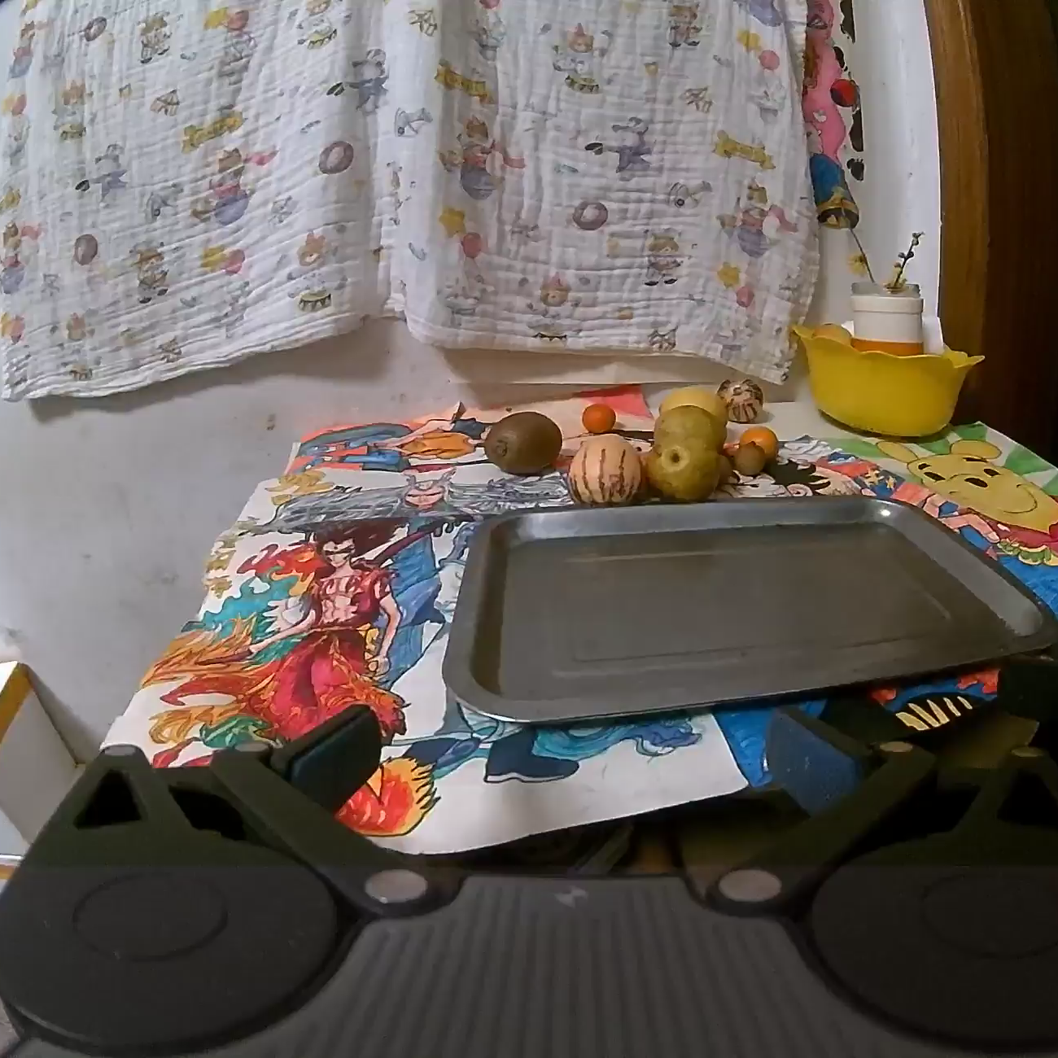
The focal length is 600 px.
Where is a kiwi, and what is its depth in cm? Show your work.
Location: (523, 441)
Opposite edges: (483, 443), (561, 443)
Size in pixels = 561 - 483 = 78 px
Physical size ≈ 6.4 cm
Depth = focal length * physical size / size in pixels = 600 * 6.4 / 78 = 49.2 cm
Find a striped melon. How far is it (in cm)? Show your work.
Location: (604, 471)
Opposite edges: (567, 473), (642, 466)
Size in pixels = sqrt((642 - 567)^2 + (473 - 466)^2) = 75 px
Physical size ≈ 5.0 cm
Depth = focal length * physical size / size in pixels = 600 * 5.0 / 75 = 40.0 cm
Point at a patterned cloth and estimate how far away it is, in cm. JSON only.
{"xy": [405, 179], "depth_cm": 45.9}
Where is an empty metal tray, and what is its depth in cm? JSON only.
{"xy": [731, 691], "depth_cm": 22.5}
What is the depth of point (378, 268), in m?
0.535
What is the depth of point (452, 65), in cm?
41.7
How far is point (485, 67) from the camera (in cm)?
44.2
